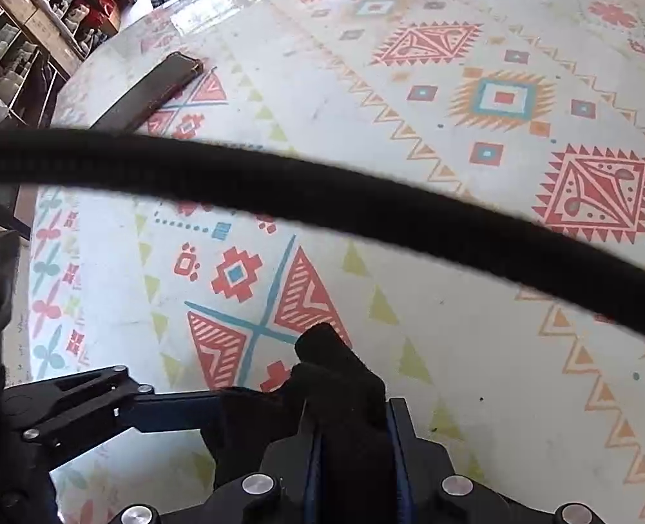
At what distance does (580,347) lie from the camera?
0.491ft

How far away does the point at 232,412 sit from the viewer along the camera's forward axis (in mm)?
154

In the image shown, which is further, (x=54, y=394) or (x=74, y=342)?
(x=74, y=342)

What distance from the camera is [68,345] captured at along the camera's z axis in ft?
0.806

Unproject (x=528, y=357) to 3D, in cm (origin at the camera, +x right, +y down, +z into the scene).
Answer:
(9.3, 4.2, 15.6)

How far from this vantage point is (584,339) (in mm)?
151

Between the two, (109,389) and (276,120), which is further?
(276,120)

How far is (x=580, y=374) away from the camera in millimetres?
145

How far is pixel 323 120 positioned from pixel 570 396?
22.5cm

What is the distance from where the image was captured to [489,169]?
0.206 meters

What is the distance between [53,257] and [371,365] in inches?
11.78

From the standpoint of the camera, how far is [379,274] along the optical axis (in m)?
0.197

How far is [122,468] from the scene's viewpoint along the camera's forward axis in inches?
7.47

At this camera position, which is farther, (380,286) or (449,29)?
(449,29)

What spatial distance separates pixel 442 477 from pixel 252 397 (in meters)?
0.096

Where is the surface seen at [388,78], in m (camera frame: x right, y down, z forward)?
(0.046, -0.135, 0.265)

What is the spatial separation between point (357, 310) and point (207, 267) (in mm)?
99
